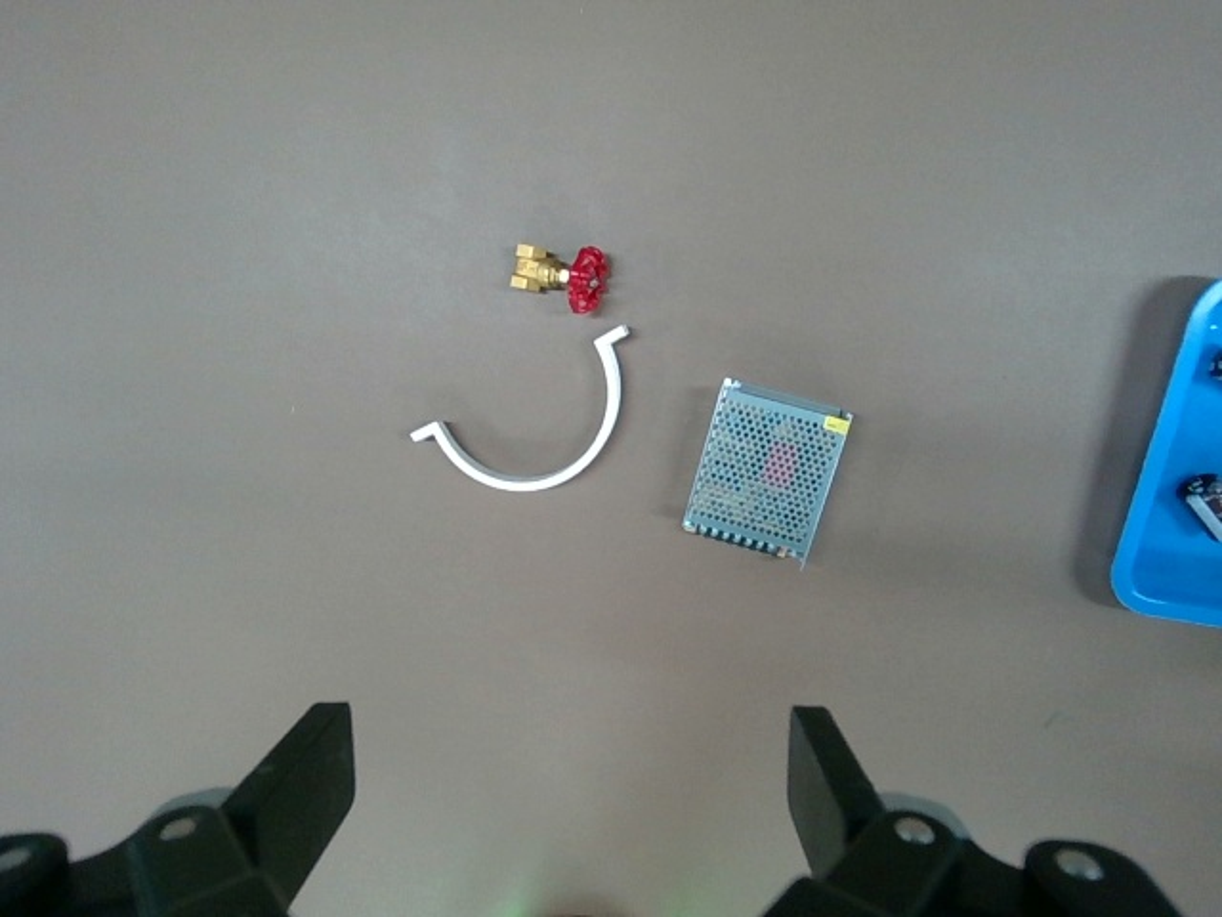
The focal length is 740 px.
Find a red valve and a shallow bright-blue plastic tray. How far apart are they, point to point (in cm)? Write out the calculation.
Red valve: at (592, 268), depth ≈ 56.0 cm
Shallow bright-blue plastic tray: at (1169, 562), depth ≈ 58.9 cm
Gap across the image ≈ 51.5 cm
Depth gap = 58.9 − 56.0 = 2.9 cm
Total distance = √(gap across the image² + depth gap²) = √(51.5² + 2.9²) = 51.6 cm
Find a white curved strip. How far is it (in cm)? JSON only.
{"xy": [434, 430], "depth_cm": 61.0}
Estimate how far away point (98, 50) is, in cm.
60.2
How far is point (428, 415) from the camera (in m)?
0.633
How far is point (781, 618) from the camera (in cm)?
63.2
